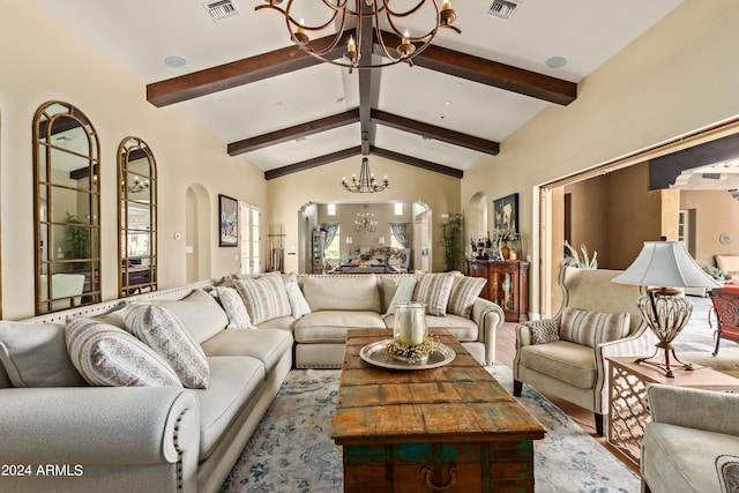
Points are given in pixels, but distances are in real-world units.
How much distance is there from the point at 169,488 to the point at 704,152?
218 inches

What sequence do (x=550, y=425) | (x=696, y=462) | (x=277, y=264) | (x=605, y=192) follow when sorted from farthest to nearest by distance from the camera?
(x=277, y=264) > (x=605, y=192) > (x=550, y=425) > (x=696, y=462)

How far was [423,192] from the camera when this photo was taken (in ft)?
29.6

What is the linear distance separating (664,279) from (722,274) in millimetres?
6839

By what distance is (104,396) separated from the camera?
4.34 ft

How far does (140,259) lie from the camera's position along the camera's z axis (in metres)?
3.76

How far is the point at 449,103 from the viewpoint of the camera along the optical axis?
5.20 m

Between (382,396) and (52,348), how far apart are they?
4.71 ft

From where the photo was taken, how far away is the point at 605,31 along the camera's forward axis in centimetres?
307

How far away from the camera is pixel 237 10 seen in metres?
3.00

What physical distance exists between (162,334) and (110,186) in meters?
2.29

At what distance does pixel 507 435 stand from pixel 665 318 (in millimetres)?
1383

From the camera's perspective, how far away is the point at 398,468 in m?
1.30

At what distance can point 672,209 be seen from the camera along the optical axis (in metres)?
5.95

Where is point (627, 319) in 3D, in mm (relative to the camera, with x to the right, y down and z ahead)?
(1807, 509, 2451)

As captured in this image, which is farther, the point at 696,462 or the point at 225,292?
the point at 225,292

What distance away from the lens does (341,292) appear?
4.04 meters

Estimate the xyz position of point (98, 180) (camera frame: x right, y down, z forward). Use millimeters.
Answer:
(-2434, -592, 3146)

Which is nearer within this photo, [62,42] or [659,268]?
[659,268]

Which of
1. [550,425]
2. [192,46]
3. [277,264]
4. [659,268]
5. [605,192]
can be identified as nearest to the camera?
[659,268]

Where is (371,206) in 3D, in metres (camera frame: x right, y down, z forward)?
(0.07, -1.60, 13.88)

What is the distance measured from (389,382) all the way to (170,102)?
13.0ft

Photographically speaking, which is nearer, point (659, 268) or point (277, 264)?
point (659, 268)
